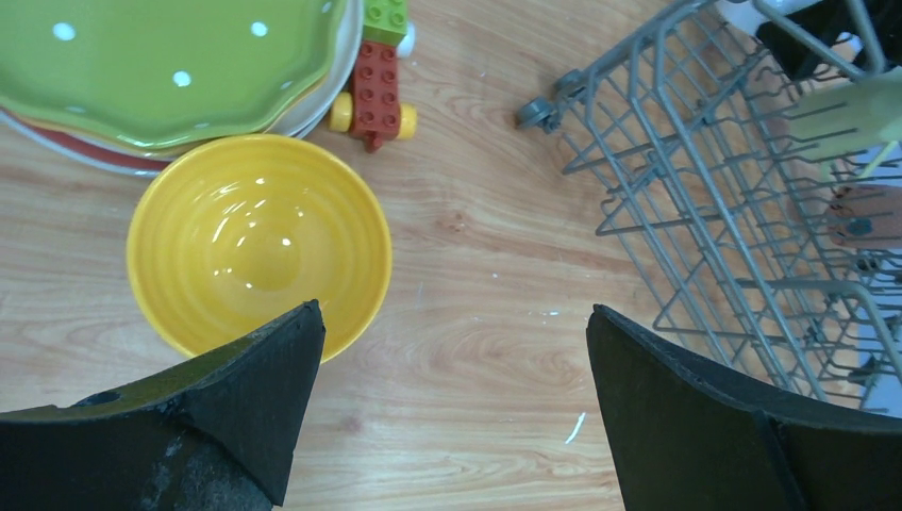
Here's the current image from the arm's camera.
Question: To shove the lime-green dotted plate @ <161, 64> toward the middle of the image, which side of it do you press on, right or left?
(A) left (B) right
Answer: (A)

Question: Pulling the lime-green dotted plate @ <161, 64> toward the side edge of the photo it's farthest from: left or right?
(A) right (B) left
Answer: (A)

